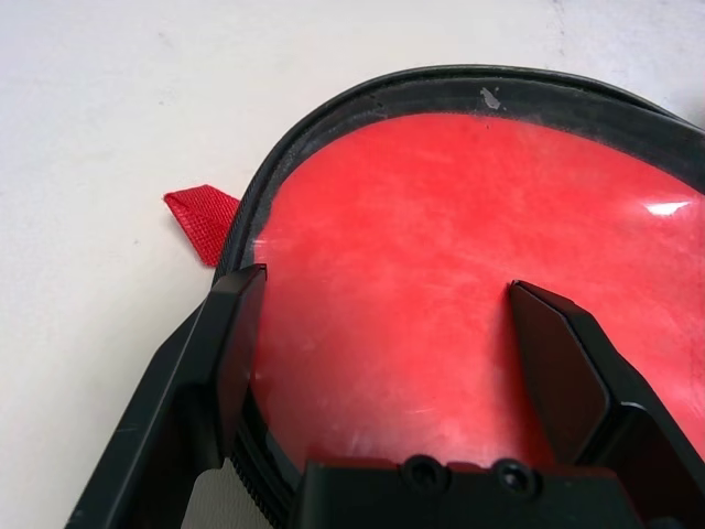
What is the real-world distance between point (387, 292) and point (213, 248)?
2.52 inches

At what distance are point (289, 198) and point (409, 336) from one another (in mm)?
57

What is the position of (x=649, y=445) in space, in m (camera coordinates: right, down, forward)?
(0.051, 0.031, 0.075)

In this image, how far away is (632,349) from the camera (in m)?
0.123

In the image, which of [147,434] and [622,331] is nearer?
[147,434]

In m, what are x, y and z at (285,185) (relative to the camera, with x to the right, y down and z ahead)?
(-0.021, -0.026, 0.140)

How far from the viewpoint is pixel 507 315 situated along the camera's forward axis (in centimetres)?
12.5

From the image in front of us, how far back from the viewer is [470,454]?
0.106 m

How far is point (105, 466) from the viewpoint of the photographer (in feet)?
0.205

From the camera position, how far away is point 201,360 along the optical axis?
0.081 m

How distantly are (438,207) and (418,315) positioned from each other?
0.039 metres

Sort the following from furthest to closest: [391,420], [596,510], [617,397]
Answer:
[391,420], [617,397], [596,510]

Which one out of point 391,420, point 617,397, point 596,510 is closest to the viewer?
point 596,510

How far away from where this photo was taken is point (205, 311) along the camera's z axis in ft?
0.309

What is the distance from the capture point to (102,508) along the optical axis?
0.186 ft

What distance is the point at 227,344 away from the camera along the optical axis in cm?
8.7

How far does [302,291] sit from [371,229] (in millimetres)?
30

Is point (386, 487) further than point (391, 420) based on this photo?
No

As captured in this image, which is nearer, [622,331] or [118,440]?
[118,440]

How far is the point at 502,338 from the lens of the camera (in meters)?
0.121

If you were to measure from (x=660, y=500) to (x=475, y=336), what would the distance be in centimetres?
5.5

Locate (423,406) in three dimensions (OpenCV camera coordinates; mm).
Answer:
(18, 36, 111)
